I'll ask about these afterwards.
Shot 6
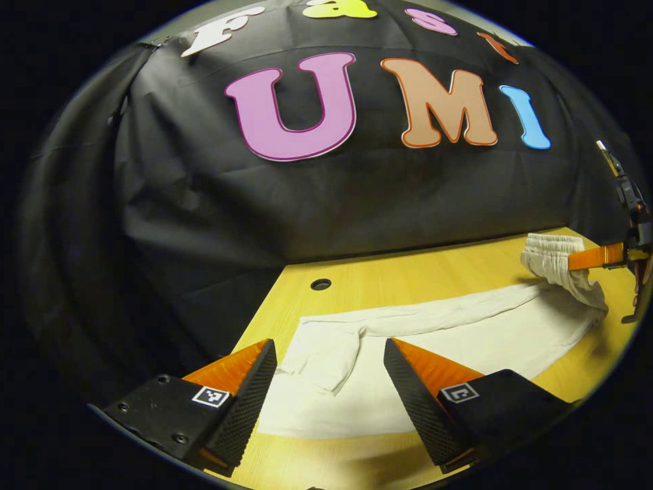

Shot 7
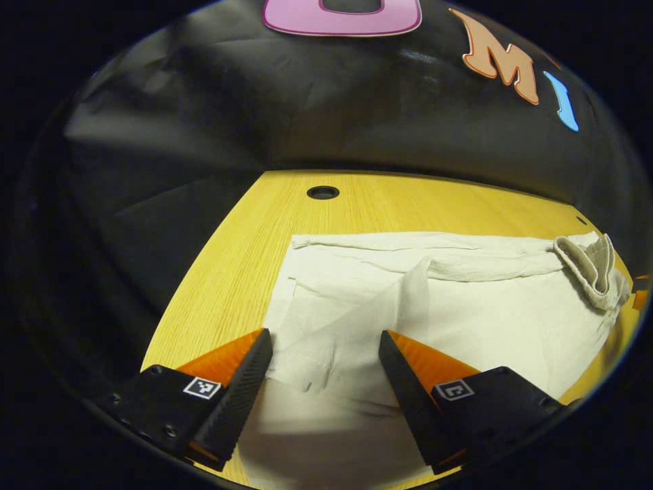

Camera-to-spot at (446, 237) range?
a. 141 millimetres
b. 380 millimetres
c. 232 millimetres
c. 232 millimetres
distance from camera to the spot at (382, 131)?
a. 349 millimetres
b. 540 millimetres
a. 349 millimetres
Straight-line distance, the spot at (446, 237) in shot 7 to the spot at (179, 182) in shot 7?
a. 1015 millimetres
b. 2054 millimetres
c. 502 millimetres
c. 502 millimetres
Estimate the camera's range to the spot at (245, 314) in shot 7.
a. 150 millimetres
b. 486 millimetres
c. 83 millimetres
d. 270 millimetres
a. 150 millimetres
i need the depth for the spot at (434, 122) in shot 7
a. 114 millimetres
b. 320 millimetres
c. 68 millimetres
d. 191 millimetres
b. 320 millimetres
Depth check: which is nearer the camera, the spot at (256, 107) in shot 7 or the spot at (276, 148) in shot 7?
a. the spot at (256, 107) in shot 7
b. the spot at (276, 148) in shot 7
a. the spot at (256, 107) in shot 7
